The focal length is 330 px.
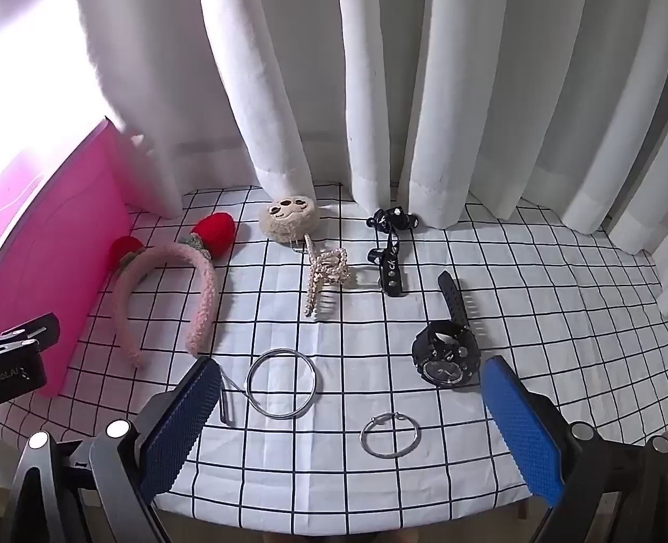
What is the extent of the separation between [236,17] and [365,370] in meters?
0.37

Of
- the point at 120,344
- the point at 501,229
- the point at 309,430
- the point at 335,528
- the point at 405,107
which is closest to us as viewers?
the point at 335,528

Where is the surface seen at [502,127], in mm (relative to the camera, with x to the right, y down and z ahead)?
(213, -186, 350)

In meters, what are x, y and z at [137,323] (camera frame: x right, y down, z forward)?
(-0.244, 0.063, 0.349)

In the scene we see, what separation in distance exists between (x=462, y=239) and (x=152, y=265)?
0.41m

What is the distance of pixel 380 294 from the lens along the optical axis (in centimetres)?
36.7

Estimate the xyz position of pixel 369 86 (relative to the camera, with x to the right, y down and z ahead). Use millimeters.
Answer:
(34, -188, 292)

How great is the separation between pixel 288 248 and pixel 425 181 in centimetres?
18.8

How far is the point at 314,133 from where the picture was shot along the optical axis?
0.43 meters

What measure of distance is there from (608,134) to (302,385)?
0.51 metres

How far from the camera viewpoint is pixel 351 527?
0.715 feet

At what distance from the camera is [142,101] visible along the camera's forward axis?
0.32 metres

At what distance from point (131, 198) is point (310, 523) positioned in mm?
495

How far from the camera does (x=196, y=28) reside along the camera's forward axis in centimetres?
28.6

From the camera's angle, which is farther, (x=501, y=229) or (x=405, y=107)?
(x=501, y=229)

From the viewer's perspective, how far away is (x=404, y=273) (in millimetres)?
384

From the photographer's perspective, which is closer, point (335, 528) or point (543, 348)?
point (335, 528)

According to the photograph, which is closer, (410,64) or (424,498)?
(424,498)

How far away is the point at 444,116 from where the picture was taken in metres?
0.30

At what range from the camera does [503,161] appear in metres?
0.38

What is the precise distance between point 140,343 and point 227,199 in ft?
0.82

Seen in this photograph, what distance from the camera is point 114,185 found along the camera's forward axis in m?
0.38

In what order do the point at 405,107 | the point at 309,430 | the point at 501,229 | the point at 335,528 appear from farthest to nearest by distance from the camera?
the point at 501,229, the point at 405,107, the point at 309,430, the point at 335,528
